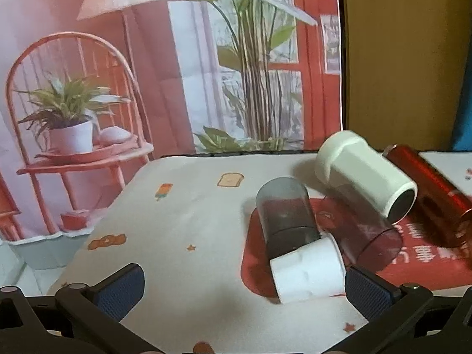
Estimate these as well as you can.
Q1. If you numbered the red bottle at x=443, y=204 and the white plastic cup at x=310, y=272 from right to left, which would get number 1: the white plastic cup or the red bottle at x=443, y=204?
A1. The red bottle.

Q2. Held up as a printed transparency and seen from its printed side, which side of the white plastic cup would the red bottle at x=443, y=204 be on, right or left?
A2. Right.

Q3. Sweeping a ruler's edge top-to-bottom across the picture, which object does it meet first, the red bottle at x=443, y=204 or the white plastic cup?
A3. The red bottle.

